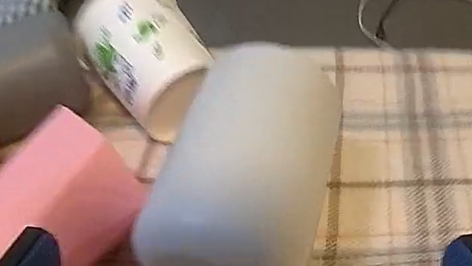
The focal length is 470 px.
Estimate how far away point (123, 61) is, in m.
0.243
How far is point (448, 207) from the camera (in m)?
0.223
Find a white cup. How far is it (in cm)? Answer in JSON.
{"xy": [141, 43], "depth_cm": 24.2}
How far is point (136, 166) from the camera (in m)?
0.253
